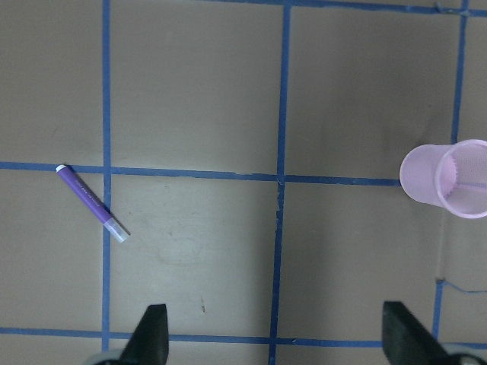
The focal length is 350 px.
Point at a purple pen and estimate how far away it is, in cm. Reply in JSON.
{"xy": [74, 182], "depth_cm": 47.9}
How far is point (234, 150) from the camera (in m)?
0.490
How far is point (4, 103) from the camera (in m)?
0.477
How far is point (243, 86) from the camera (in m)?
0.483
